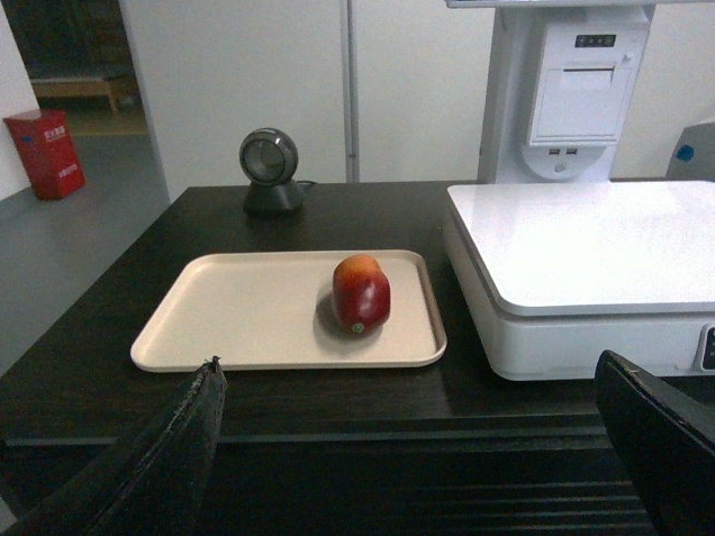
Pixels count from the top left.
Q: Depth-wise, pixel x=151, y=499 or pixel x=441, y=443: which comes first?
A: pixel x=151, y=499
Q: What distance separates pixel x=554, y=411 from the camera?
A: 0.36 m
Q: Is pixel x=681, y=474 or pixel x=380, y=423 the nearer one?
A: pixel x=681, y=474
Q: What is the true 3D distance from pixel x=380, y=423 to pixel x=441, y=443?
A: 0.05 m
Q: Find the distance between pixel x=258, y=417 and the camera.
A: 0.37 m
